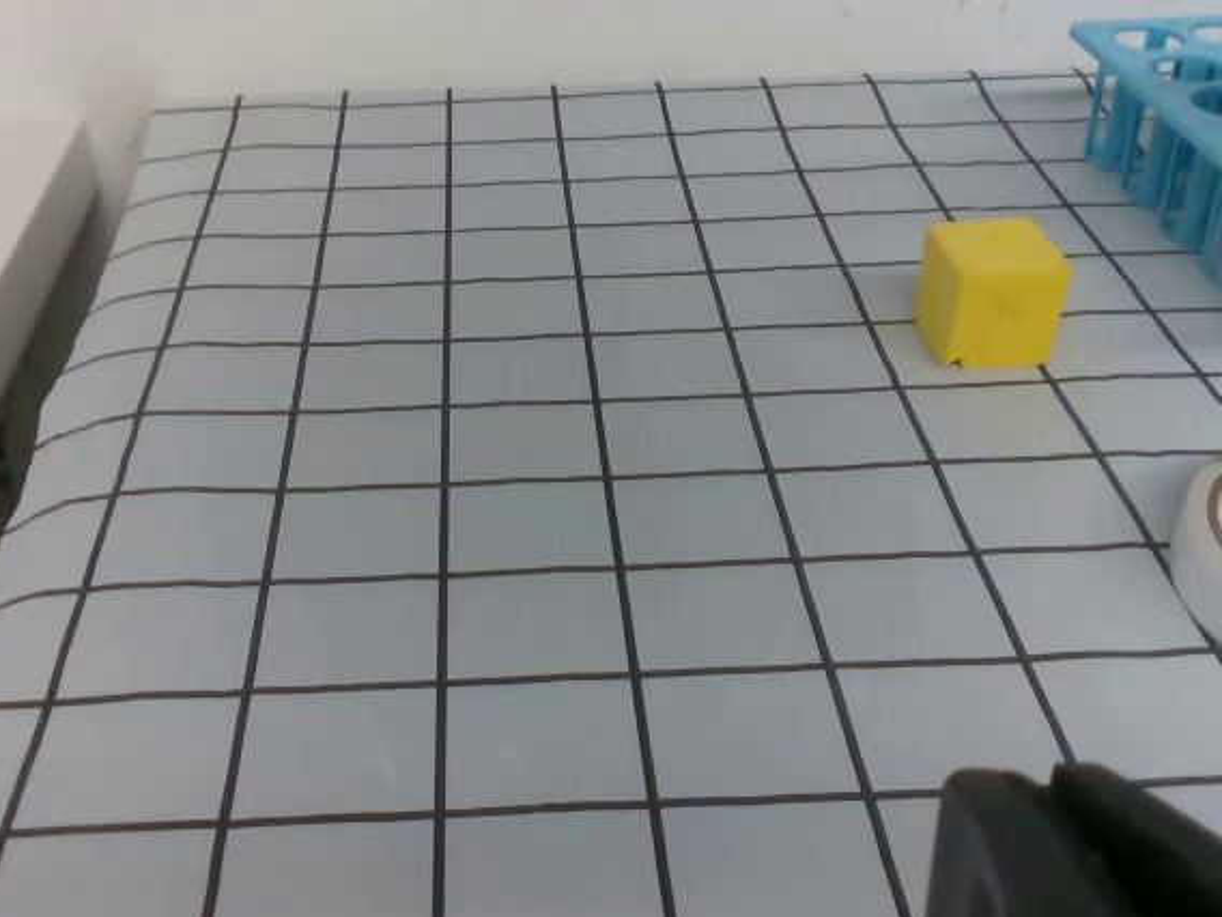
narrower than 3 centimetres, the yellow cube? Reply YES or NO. NO
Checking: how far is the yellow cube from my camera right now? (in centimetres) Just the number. 44.5
